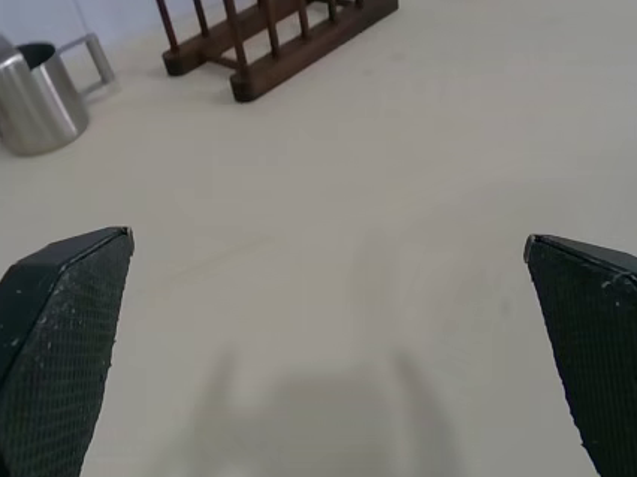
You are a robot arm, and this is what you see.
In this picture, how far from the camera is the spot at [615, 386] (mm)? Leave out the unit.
80

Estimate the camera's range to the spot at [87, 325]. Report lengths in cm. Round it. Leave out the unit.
8

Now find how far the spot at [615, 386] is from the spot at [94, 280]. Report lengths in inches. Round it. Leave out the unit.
3

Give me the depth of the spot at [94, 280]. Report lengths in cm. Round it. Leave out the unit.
9

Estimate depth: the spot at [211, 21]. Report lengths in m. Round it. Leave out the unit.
0.59

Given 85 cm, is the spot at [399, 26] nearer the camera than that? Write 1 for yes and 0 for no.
1

